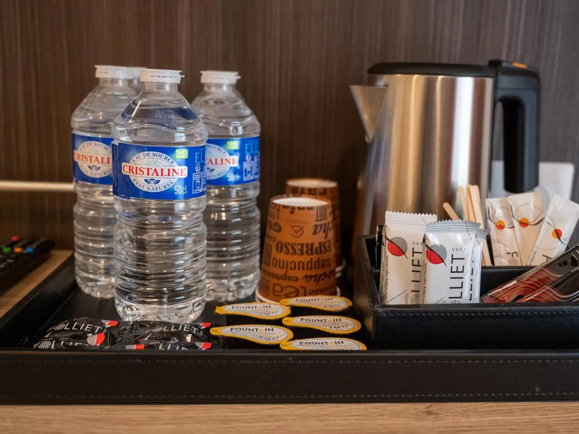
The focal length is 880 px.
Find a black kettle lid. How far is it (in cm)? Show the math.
Position in the image: (433, 69)
Edge pixels: (368, 68), (495, 71)
Apparent size = sqrt((495 - 368)^2 + (71 - 68)^2) = 127 px
True size: about 11.0 cm
Distance = focal length * true size / apparent size = 880 * 11.0 / 127 = 76.2 cm
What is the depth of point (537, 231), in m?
0.775
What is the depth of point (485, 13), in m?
0.881
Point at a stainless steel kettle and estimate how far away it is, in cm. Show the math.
Position in the image: (443, 134)
Edge pixels: (362, 172), (539, 92)
Apparent size = sqrt((539 - 362)^2 + (172 - 92)^2) = 194 px
True size: about 17.3 cm
Distance = focal length * true size / apparent size = 880 * 17.3 / 194 = 78.5 cm
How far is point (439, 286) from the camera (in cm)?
66.4
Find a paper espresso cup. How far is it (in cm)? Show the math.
Position in the image: (298, 248)
Edge pixels: (293, 296), (302, 196)
Apparent size = sqrt((302 - 293)^2 + (296 - 196)^2) = 100 px
True size: about 8.8 cm
Distance = focal length * true size / apparent size = 880 * 8.8 / 100 = 77.4 cm
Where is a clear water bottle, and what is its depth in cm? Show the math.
Position in the image: (159, 203)
Edge pixels: (159, 71), (163, 319)
Apparent size = sqrt((163 - 159)^2 + (319 - 71)^2) = 248 px
True size: about 21.4 cm
Distance = focal length * true size / apparent size = 880 * 21.4 / 248 = 75.9 cm
